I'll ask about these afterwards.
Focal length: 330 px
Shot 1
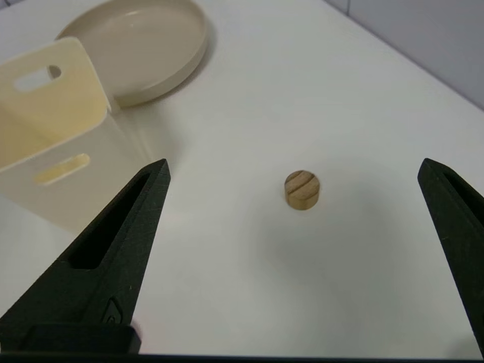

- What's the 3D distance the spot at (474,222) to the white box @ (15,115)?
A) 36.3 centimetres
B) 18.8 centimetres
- A
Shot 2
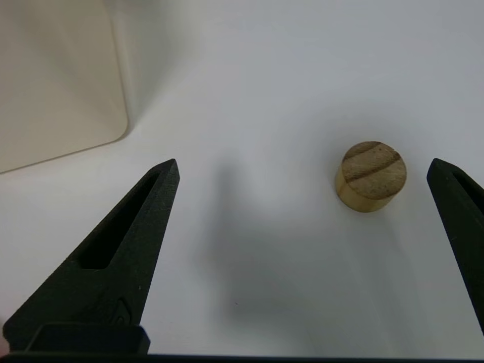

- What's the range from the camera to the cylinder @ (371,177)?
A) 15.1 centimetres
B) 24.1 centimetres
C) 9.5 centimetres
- A
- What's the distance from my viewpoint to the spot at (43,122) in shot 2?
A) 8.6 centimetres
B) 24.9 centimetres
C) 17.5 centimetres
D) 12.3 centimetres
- C
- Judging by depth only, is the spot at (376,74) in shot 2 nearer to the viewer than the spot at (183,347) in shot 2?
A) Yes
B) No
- B
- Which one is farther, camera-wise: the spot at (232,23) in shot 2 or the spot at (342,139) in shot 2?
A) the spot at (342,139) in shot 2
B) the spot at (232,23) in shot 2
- B
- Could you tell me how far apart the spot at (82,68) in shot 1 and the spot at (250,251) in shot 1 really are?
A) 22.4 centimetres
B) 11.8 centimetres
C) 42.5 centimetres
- A
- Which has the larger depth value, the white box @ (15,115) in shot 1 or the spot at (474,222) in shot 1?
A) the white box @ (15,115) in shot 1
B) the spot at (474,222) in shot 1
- A
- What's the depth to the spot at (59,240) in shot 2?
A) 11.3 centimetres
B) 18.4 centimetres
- B
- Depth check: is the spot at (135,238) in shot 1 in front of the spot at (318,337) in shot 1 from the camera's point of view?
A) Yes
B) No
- A
